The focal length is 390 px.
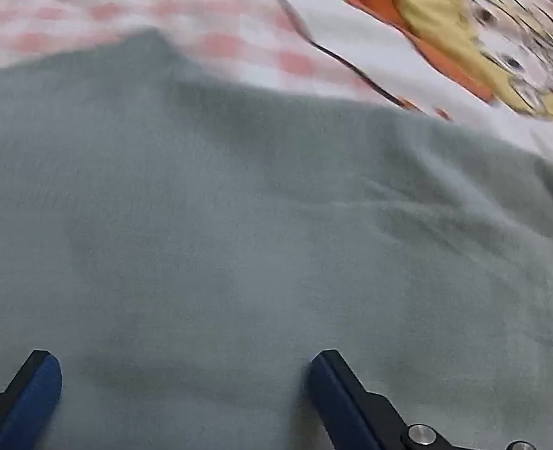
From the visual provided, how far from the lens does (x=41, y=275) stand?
0.384ft

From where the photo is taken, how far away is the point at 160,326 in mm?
118

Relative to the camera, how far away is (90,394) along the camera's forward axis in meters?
0.10

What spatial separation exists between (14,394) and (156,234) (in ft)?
0.23

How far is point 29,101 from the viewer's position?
142mm

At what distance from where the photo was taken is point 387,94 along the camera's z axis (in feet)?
0.61

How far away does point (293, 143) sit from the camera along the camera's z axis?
0.15 meters

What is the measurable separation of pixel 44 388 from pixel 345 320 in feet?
0.31

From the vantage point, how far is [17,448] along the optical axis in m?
0.06

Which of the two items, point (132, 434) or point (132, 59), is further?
point (132, 59)

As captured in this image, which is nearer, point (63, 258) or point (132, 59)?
point (63, 258)

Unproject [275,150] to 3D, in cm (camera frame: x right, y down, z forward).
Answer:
(0.0, -2.8, 14.5)

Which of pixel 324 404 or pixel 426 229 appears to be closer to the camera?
pixel 324 404

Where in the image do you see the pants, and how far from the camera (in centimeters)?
(161, 219), 13.2 centimeters

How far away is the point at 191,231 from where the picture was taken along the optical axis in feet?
0.43

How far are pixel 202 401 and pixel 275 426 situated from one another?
0.02 metres

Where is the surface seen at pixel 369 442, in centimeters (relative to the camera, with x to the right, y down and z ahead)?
(2.3, 4.6, 7.6)

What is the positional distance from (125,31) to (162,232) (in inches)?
5.03
